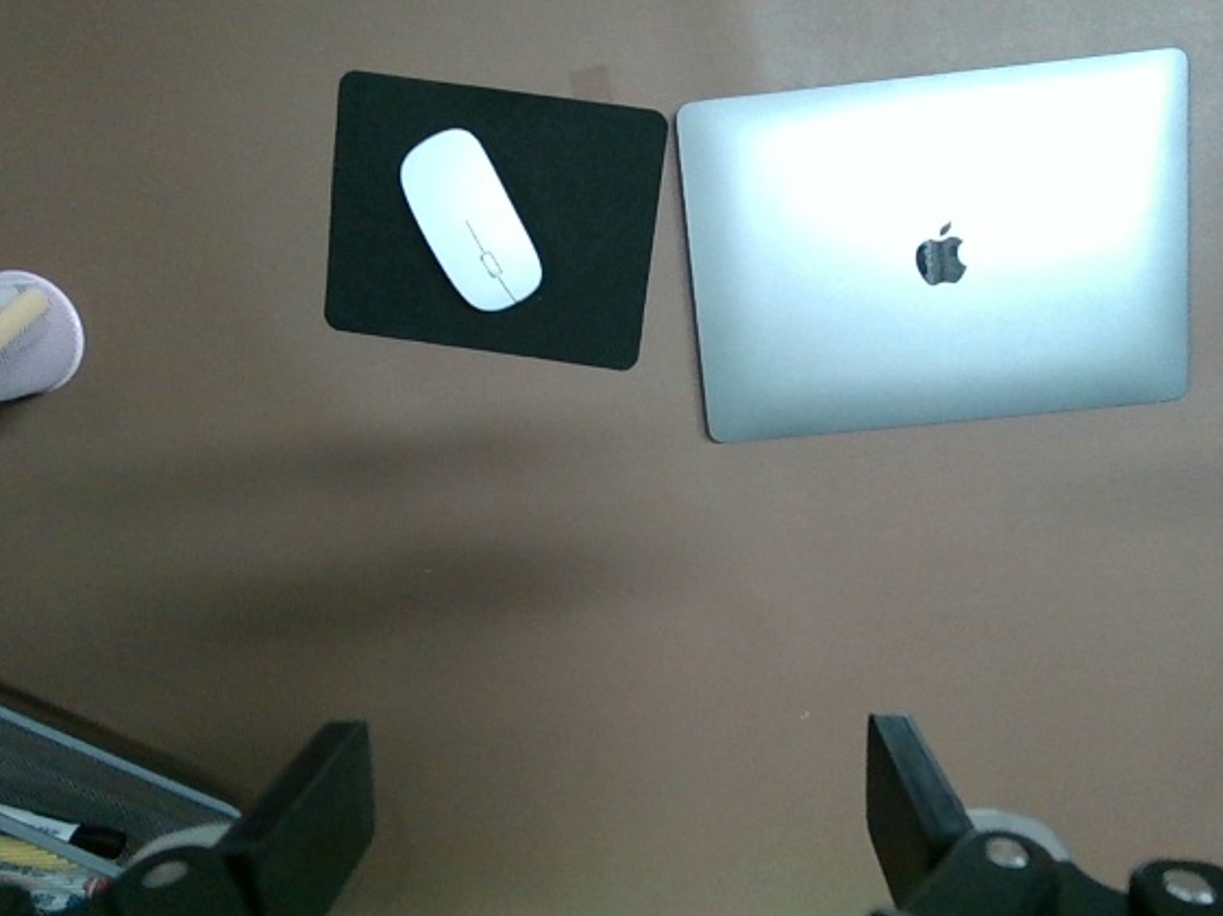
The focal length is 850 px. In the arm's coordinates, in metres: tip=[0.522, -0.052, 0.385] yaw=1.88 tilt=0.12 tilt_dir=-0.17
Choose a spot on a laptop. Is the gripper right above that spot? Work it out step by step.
Laptop: pixel (928, 246)
Going straight down, the gripper lands at: (695, 395)
Gap right in the picture ≈ 0.146 m
Gap up in the picture ≈ 0.091 m
Picture right, in the arm's axes = (cos(yaw), sin(yaw)) = (cos(1.88), sin(1.88)) = (-0.304, 0.953)
Picture up, in the arm's axes = (-sin(yaw), cos(yaw)) = (-0.953, -0.304)
Move = gap right × picture right + gap up × picture up = 0.146 × (-0.304, 0.953) + 0.091 × (-0.953, -0.304) = (-0.131, 0.111) m
Goal = tip + move = (0.522, -0.052) + (-0.131, 0.111) = (0.391, 0.059) m
Length of the move = √((-0.131)² + 0.111²) = 0.172 m
Lined up (within 0.02 m)? 0.172 ≥ 0.02, so no
